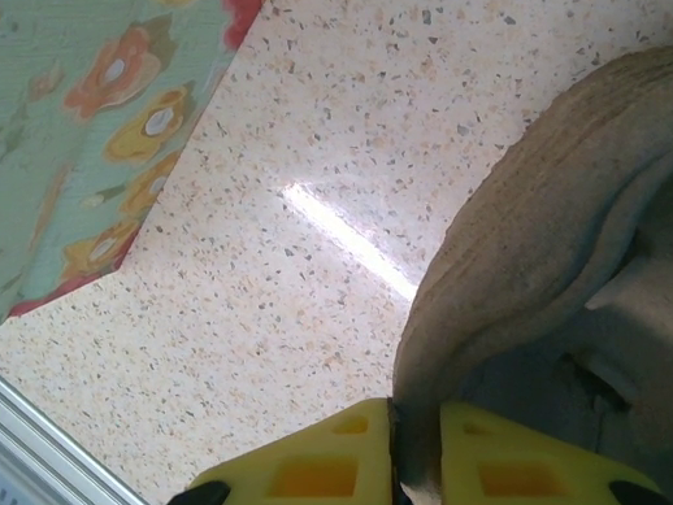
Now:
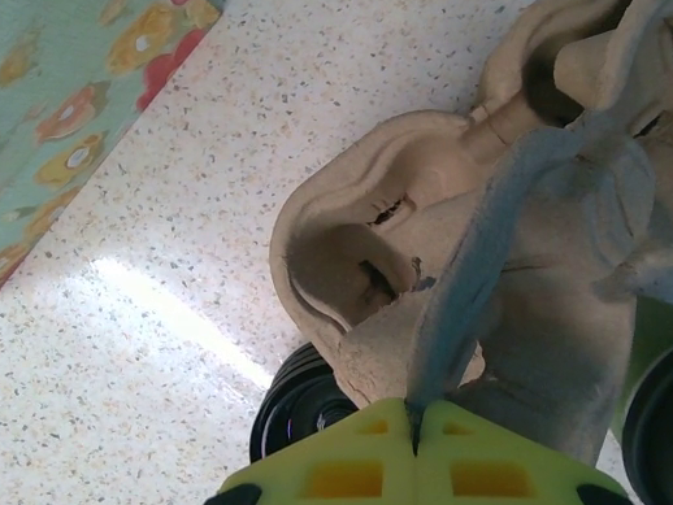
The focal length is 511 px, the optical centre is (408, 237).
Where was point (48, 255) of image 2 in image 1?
[159, 229]
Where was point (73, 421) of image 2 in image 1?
[204, 404]
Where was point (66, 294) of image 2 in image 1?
[181, 274]
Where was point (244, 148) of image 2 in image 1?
[369, 98]
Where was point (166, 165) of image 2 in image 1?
[272, 123]
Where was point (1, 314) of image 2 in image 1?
[127, 289]
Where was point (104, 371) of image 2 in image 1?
[227, 361]
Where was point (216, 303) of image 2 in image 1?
[340, 302]
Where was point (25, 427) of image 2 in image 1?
[163, 401]
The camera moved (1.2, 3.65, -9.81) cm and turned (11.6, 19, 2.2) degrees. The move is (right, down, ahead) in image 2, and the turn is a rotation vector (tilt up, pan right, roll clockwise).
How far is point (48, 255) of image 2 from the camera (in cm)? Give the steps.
Match in image 1: (159, 229)
Lens distortion: small
With the camera's turn undone = (159, 229) rotated by (-11.6, -19, -2.2) degrees = (-111, 364)
Disparity in x = -111 - 48 = -159 px
Pixels from centre = -111 - 408 = -519 px
Depth = (focal length × move right - pixels from centre × move ahead) / disparity = (511 × 1.2 - (-519) × (-9.81)) / (-159) = (613.2 - 5091.39) / (-159) = -4478.19 / (-159) = 28.2 cm
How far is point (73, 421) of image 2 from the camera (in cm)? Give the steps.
Match in image 1: (204, 404)
Lens distortion: small
With the camera's turn undone = (204, 404) rotated by (-11.6, -19, -2.2) degrees = (-62, 603)
Disparity in y = 603 - 421 = 182 px
Pixels from centre = 603 - 237 = 366 px
Depth = (focal length × move down - pixels from centre × move ahead) / disparity = (511 × 3.65 - 366 × (-9.81)) / 182 = (1865.15 - (-3590.46)) / 182 = 5455.61 / 182 = 30.0 cm
